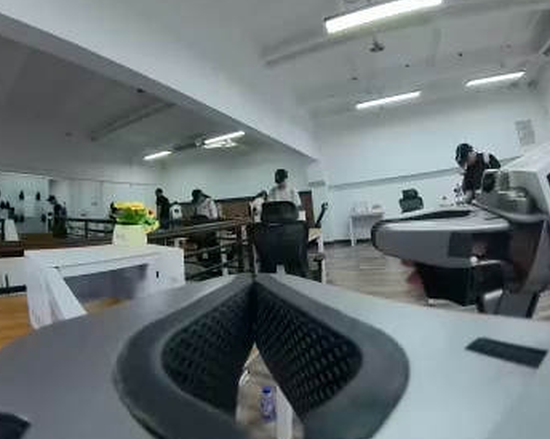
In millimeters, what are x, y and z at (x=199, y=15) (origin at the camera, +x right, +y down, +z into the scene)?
(-787, -2104, 1850)

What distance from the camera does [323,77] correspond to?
3.846 metres

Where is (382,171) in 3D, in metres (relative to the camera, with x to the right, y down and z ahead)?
(2.420, -0.986, 5.120)

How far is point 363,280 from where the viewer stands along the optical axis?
11.085 feet

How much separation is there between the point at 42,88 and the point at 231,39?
10.357ft

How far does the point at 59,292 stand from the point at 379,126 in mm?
5852

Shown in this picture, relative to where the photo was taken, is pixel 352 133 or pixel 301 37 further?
pixel 352 133

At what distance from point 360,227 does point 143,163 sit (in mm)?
5336

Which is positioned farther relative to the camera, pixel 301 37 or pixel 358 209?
pixel 358 209

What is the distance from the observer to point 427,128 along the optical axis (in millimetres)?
4668

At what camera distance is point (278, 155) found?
5.495 metres

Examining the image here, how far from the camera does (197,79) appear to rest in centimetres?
190.1

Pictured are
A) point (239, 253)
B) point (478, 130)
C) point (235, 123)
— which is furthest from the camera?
point (478, 130)

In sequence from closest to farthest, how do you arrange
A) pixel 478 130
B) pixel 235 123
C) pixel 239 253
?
1. pixel 235 123
2. pixel 239 253
3. pixel 478 130

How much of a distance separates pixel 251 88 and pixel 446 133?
448.4cm

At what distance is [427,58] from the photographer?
3.363 m

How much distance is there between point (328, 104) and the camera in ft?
15.610

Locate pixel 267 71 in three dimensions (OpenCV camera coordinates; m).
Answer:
(-0.086, -2.298, 3.275)

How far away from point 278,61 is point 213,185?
3.392 metres

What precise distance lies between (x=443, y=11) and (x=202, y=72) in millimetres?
3278

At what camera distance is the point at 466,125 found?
4365 mm

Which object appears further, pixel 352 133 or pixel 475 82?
pixel 352 133

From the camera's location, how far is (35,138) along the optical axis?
3374mm
